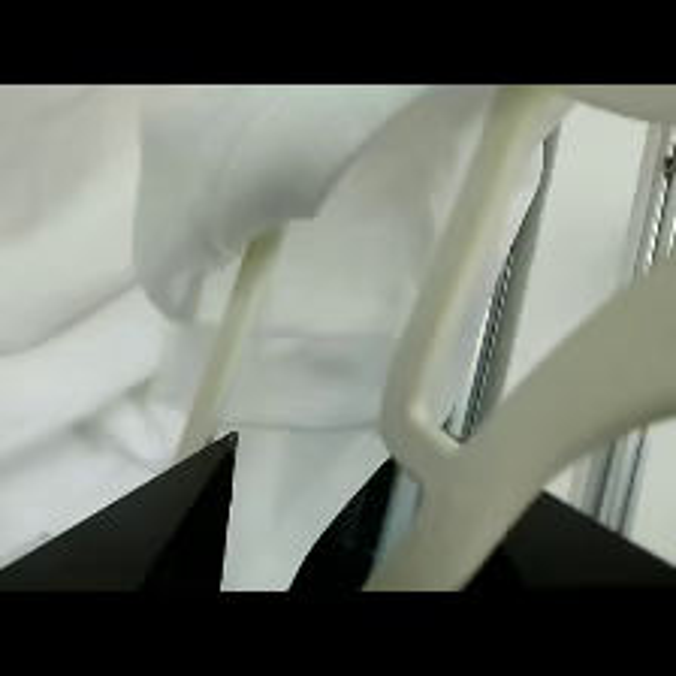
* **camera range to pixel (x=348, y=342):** 303mm
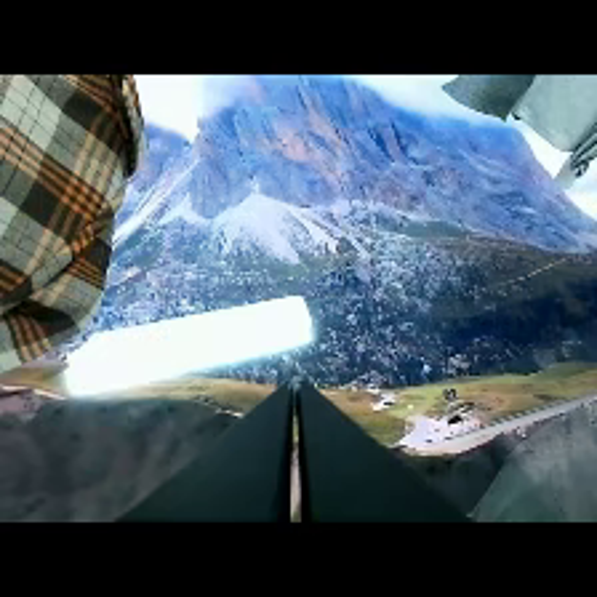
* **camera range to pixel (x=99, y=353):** 653mm
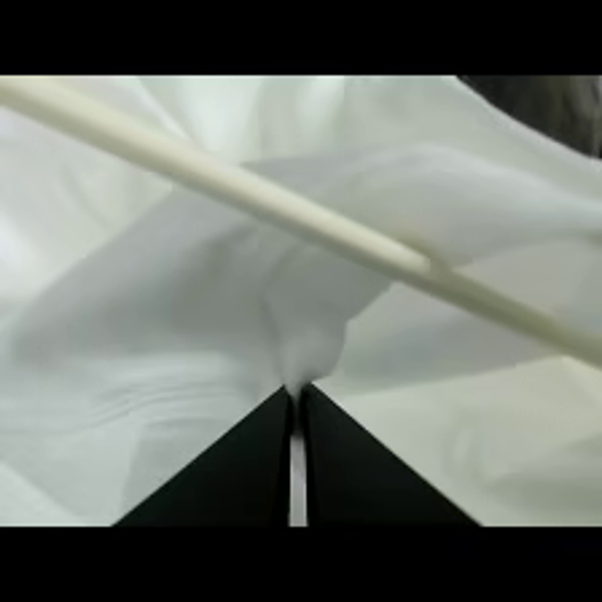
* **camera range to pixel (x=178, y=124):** 232mm
